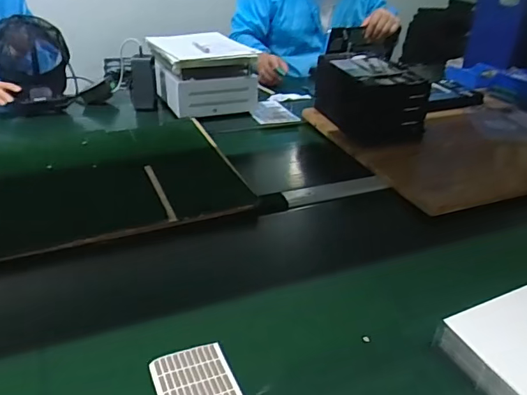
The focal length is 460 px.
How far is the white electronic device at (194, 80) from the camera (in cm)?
114.4
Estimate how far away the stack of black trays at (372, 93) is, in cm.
107.1
